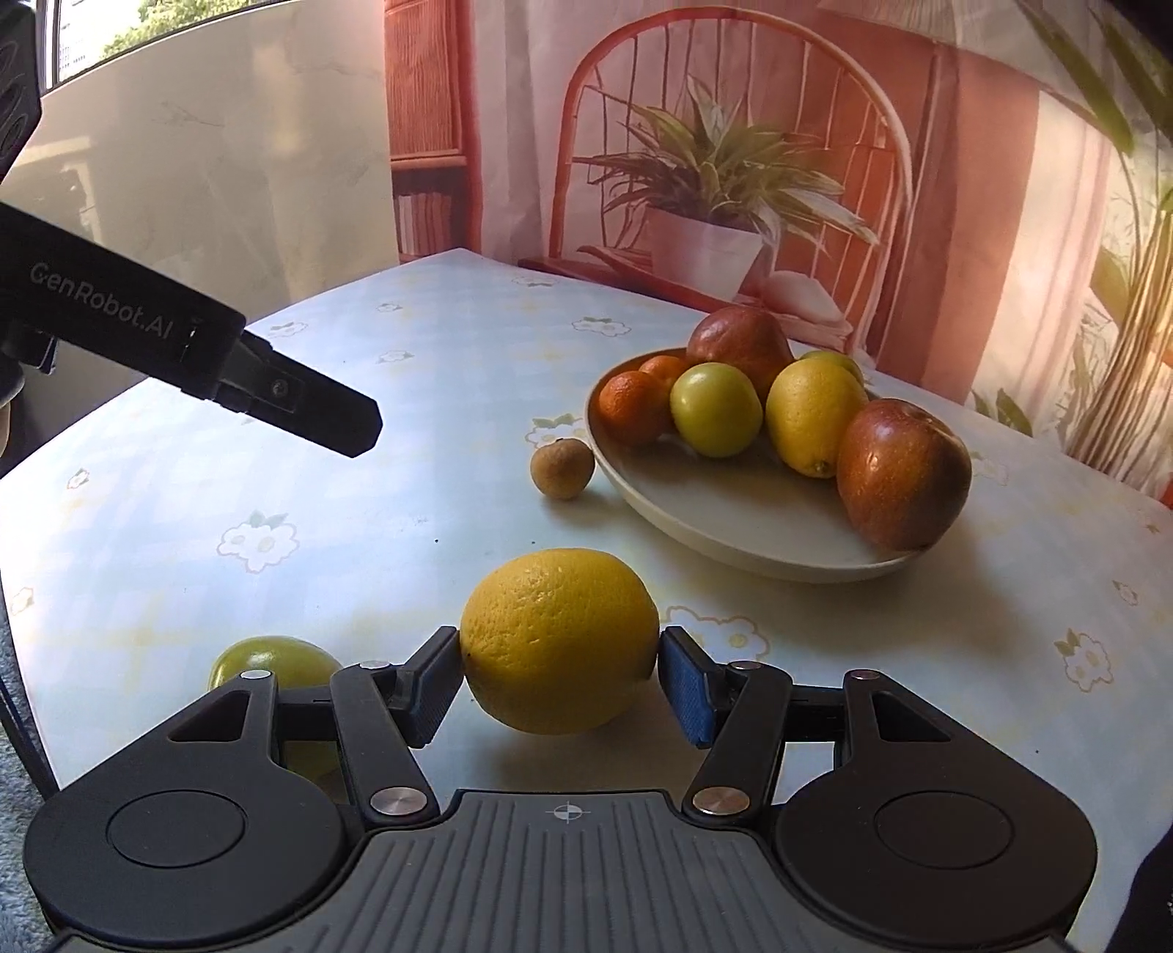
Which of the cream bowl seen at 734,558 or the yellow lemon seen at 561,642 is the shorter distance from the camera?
The yellow lemon

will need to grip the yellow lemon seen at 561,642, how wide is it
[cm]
Around 5 centimetres

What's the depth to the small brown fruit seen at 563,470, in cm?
Around 24 centimetres

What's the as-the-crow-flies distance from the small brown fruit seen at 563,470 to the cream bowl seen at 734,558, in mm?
Around 85 millimetres

